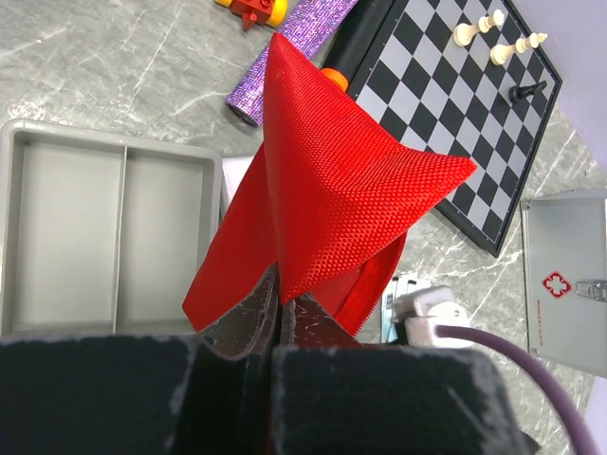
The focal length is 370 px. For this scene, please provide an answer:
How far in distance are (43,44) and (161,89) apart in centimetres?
8.4

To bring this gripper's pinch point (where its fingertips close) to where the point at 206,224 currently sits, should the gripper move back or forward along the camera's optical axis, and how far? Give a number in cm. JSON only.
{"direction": "forward", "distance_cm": 16.0}

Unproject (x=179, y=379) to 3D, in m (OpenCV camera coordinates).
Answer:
(-0.011, 0.014, 0.034)

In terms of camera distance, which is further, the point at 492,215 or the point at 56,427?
the point at 492,215

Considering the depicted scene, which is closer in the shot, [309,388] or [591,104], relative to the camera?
[309,388]

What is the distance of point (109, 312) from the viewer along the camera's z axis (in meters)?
0.285

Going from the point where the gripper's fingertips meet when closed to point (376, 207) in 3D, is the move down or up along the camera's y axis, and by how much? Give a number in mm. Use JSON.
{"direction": "up", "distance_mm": 24}

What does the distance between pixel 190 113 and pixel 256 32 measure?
105mm

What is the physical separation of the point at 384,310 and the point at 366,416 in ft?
1.380

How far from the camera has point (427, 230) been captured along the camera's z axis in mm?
468

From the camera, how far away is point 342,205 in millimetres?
109

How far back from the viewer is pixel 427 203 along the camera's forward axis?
10.4cm

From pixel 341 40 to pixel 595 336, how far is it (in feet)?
1.676

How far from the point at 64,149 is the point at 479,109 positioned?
1.529 feet

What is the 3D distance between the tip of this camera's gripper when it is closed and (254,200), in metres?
0.047

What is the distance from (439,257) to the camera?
0.481 m

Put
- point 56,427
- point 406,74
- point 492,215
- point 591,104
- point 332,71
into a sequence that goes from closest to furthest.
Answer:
point 56,427
point 332,71
point 406,74
point 492,215
point 591,104

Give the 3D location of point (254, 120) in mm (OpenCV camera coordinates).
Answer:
(-41, -93, 316)

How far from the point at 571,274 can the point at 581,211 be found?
90mm

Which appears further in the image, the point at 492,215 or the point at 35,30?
the point at 492,215

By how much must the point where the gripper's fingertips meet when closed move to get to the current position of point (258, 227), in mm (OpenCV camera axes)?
(-15, -19, 25)

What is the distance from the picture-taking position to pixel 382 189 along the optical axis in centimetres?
10.7

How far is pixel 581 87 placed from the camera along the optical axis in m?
0.574

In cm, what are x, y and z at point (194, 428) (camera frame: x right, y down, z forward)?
(-1.1, 2.1, 3.9)

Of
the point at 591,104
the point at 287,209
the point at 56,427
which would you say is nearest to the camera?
the point at 56,427

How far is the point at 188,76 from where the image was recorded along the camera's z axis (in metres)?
0.319

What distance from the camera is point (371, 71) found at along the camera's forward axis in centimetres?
39.1
